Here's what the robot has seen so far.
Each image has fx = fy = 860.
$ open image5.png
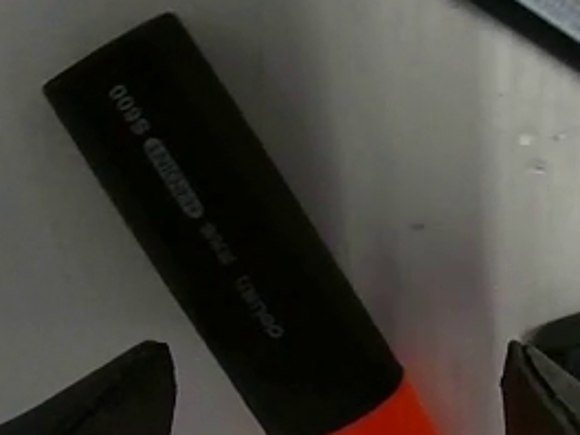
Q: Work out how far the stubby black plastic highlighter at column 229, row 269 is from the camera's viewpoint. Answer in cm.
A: About 14.0 cm from the camera.
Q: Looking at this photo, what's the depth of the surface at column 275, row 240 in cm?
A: It's roughly 14.0 cm from the lens.
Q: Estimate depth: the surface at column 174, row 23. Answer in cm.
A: 13.3 cm or so.
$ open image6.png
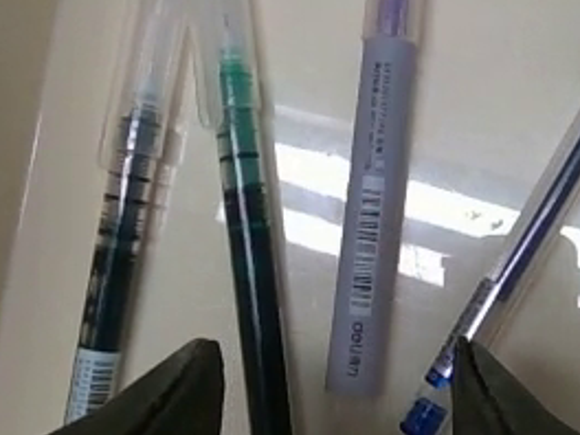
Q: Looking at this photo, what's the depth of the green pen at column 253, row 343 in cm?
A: Maybe 18.8 cm.
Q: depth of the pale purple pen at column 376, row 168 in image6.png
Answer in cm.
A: 18.6 cm, roughly.
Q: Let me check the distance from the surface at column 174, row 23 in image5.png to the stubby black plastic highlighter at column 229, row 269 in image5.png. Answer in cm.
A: 3.9 cm
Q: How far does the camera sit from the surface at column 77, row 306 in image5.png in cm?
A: Roughly 15.9 cm from the viewpoint.
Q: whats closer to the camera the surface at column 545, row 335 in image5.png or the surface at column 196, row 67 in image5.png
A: That's the surface at column 196, row 67 in image5.png.
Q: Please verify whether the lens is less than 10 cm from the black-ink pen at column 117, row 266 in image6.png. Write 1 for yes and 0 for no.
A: 0
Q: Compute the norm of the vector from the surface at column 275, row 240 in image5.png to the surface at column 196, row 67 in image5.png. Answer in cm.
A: Best guess: 3.0 cm.
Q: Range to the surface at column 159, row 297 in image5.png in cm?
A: The depth is 15.7 cm.
